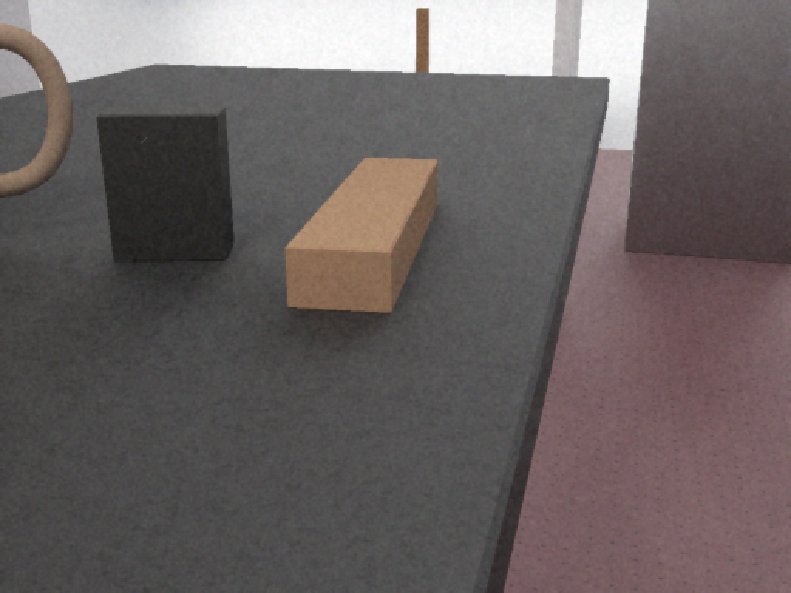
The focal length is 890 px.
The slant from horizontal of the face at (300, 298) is 90°.
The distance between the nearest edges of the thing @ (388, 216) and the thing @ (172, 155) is 3.7 centimeters.
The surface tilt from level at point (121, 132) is 90°.
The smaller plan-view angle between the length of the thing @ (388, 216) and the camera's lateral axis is 81°.
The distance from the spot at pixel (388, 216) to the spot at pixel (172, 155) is 8.5 centimeters.
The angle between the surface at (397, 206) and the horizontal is 0°.
